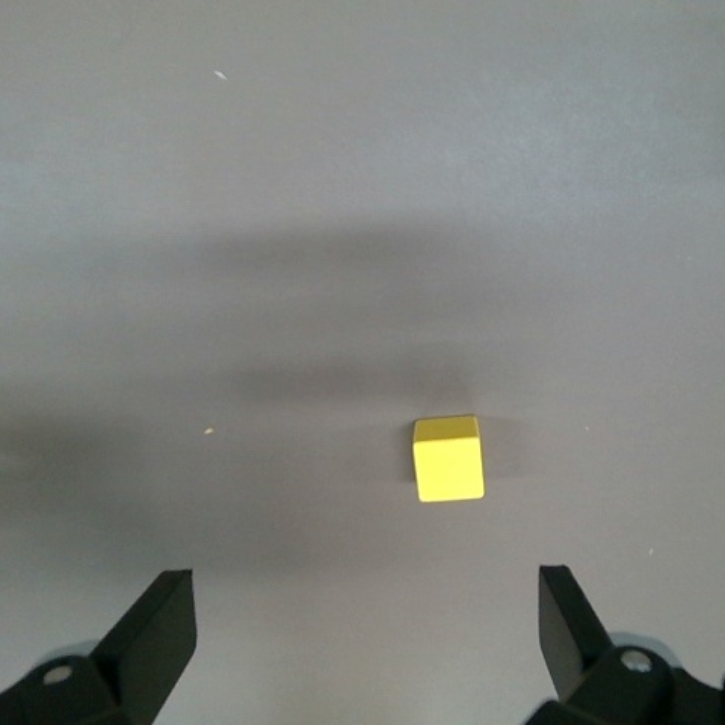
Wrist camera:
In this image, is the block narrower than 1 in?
no
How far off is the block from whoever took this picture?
17.3 in
